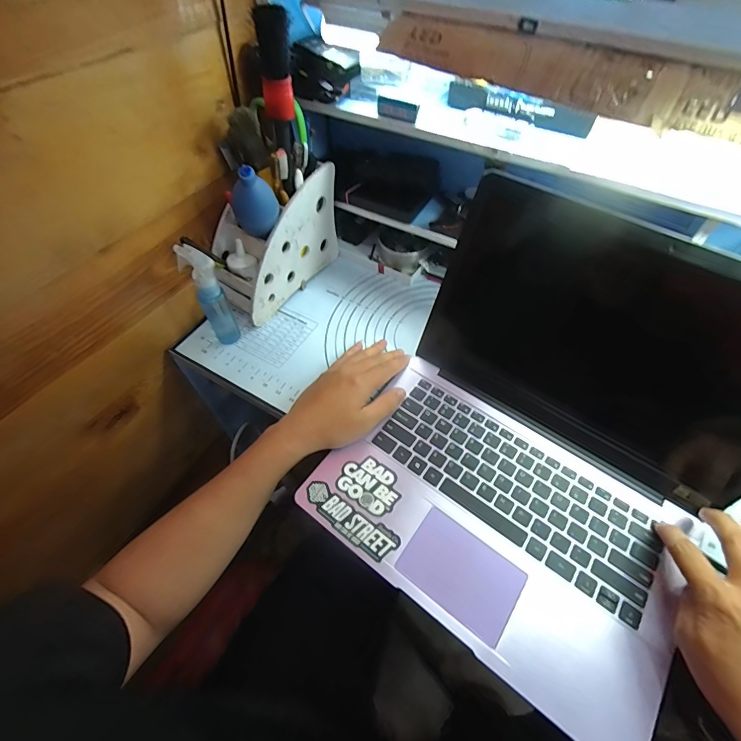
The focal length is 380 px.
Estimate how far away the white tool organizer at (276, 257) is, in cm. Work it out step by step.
Edge pixels: (329, 162), (255, 326)
True size ≈ 23.9 cm
Apparent size = sqrt((329 - 255)^2 + (326 - 162)^2) = 180 px
Depth = focal length * true size / apparent size = 380 * 23.9 / 180 = 50.5 cm
